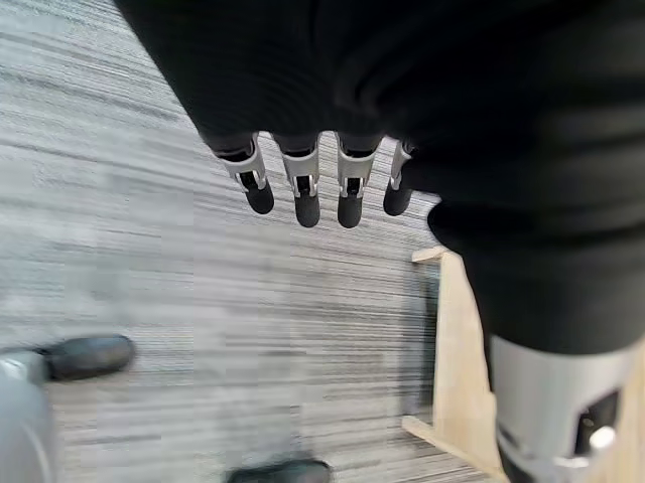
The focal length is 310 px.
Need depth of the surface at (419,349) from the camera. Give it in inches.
About 28.2 in from the camera.
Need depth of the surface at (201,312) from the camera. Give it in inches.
About 20.3 in from the camera.
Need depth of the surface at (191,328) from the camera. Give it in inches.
About 20.0 in from the camera.
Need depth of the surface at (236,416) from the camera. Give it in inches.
About 20.8 in from the camera.
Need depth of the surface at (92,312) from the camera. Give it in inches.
About 18.1 in from the camera.
